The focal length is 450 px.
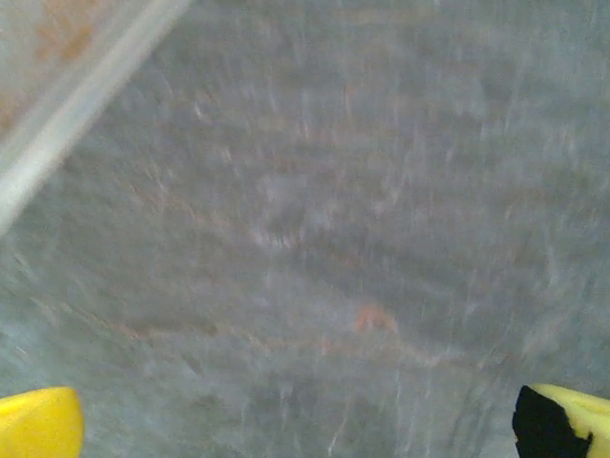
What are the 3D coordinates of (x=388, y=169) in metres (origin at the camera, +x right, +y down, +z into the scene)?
(0.042, -0.029, 0.225)

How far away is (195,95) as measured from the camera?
0.236 metres

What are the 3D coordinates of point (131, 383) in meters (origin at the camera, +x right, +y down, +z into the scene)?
(-0.073, 0.065, 0.182)

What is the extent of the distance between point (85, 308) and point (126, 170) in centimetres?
7.0

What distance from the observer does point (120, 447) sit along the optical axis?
0.567ft

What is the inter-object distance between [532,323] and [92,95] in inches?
9.82

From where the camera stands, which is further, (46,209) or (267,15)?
(267,15)

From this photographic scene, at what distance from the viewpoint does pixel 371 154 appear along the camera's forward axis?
0.227 meters

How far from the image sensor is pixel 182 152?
0.732 feet

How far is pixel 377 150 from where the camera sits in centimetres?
22.9

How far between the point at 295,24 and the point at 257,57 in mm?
32

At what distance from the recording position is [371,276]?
204 mm

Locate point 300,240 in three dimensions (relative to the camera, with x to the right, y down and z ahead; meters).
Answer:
(-0.002, 0.006, 0.209)

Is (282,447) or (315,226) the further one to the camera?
(315,226)

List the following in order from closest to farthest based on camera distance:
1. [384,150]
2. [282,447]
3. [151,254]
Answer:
[282,447] < [151,254] < [384,150]

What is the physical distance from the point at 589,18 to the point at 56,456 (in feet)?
1.072

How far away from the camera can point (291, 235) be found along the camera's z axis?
0.210m

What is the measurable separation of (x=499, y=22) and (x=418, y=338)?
0.626 ft

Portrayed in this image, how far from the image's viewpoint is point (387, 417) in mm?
182

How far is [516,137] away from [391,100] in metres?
0.067

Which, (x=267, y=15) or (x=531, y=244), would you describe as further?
(x=267, y=15)

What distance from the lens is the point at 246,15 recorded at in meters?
0.258

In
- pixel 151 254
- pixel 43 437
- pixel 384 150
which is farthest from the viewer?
pixel 384 150
